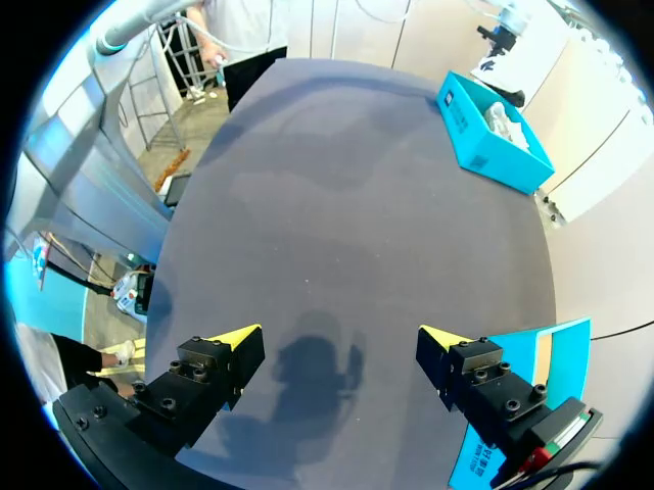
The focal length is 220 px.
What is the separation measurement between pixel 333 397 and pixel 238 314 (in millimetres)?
200

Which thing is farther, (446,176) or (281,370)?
(446,176)

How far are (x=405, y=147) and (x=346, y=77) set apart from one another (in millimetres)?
411

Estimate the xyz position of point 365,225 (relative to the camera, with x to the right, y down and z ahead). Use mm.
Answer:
(43, -47, 380)

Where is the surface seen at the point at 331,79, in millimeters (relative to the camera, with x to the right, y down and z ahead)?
(-32, -596, 568)

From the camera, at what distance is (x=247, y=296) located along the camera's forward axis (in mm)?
320

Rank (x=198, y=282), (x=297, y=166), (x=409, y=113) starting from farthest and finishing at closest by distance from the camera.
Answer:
(x=409, y=113) > (x=297, y=166) > (x=198, y=282)

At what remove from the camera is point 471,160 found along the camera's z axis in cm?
43.1

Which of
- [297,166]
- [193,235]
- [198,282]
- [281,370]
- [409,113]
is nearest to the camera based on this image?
[281,370]

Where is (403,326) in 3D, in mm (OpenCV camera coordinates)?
(101, 122, 326)

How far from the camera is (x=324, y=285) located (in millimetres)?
338

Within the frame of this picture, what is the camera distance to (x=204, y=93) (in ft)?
5.662

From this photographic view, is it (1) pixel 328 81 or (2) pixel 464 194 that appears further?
(1) pixel 328 81

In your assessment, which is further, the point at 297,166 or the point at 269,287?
the point at 297,166

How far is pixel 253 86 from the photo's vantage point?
53.5cm

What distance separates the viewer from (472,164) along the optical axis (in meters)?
0.441

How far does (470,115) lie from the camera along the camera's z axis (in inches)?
15.27

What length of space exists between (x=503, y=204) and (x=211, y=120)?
7.523 feet

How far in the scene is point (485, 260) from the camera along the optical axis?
0.380 meters

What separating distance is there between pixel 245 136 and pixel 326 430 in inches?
25.01

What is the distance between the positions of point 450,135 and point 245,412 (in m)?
0.808

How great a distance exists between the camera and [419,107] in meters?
0.546

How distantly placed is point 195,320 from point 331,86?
733 mm
